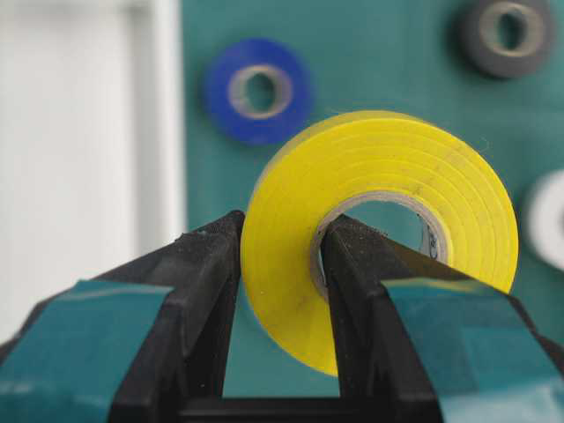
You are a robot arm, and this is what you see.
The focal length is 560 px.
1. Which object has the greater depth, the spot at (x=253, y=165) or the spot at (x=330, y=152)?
The spot at (x=253, y=165) is the more distant one.
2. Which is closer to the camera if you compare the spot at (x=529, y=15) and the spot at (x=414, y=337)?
The spot at (x=414, y=337) is nearer the lens.
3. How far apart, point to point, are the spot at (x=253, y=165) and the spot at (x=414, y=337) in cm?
About 35 centimeters, straight-line.
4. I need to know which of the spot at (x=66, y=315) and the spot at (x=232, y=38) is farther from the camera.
The spot at (x=232, y=38), I'd say.
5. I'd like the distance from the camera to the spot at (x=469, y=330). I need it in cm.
I'd estimate 8 centimeters.
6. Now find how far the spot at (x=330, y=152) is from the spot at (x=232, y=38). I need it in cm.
~30 centimeters
